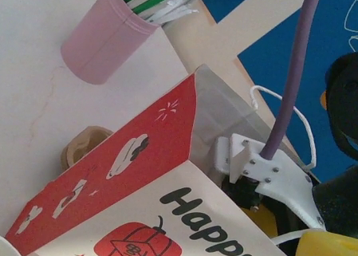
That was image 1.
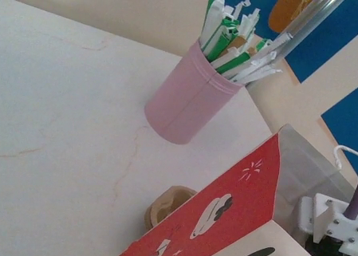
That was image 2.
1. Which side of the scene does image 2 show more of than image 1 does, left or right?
left
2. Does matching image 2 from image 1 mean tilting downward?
no
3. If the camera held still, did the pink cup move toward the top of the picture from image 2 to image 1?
yes
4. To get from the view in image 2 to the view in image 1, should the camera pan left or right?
right
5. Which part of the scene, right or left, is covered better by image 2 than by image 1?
left
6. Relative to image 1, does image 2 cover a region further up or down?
up
